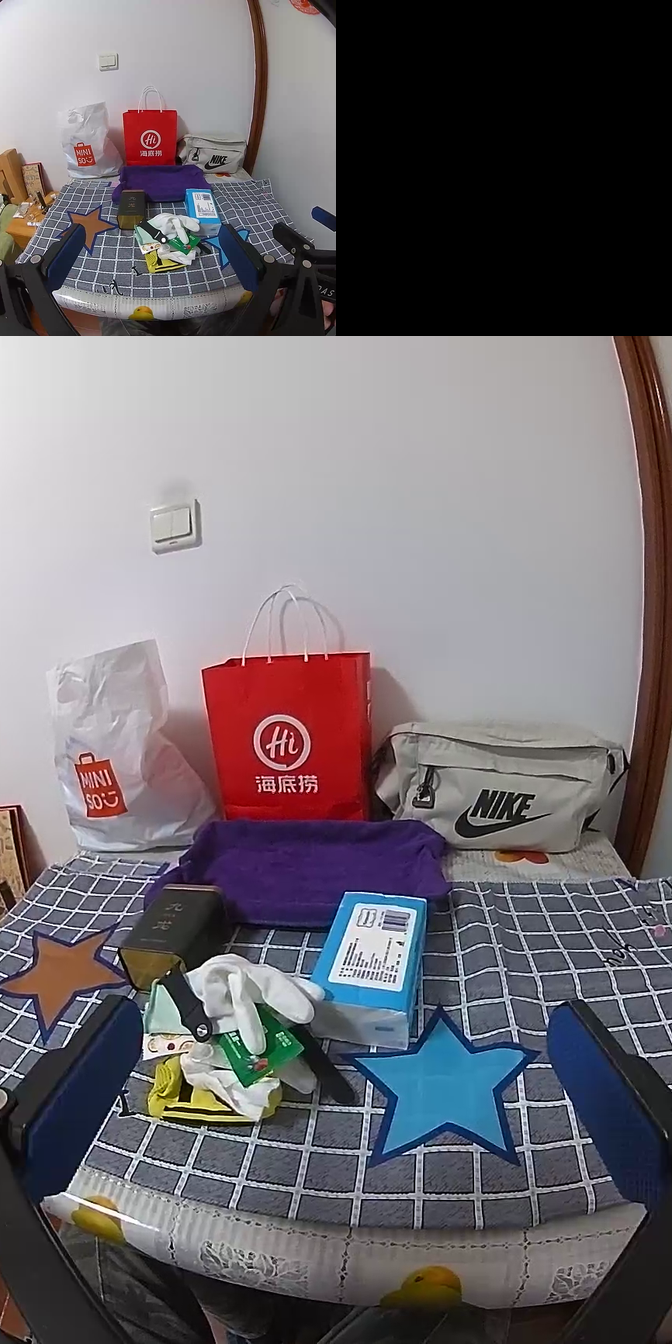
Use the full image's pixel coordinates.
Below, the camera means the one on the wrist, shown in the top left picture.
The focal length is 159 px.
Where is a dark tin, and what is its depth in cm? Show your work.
Position in the image: (132, 209)
Edge pixels: (118, 210), (146, 210)
Size in pixels = 146 - 118 = 28 px
True size ≈ 7.9 cm
Distance from the camera = focal length * true size / size in pixels = 159 * 7.9 / 28 = 44.9 cm
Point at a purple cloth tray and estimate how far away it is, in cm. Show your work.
Position in the image: (162, 181)
Edge pixels: (117, 185), (207, 181)
Size in pixels = sqrt((207 - 117)^2 + (185 - 181)^2) = 90 px
True size ≈ 35.1 cm
Distance from the camera = focal length * true size / size in pixels = 159 * 35.1 / 90 = 62.0 cm
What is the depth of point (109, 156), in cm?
63.7
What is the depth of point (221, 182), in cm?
67.4
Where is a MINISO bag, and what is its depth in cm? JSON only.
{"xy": [85, 145], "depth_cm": 56.8}
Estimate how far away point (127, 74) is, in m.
0.611
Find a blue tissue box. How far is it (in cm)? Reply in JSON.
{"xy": [202, 210], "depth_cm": 43.7}
